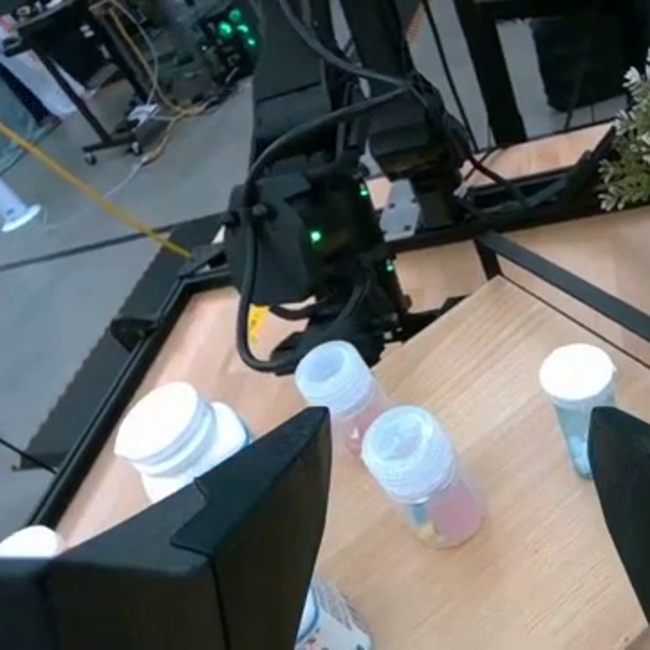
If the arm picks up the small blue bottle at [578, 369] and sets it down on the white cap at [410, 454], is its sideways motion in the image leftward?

yes

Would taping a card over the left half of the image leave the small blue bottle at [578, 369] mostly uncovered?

yes

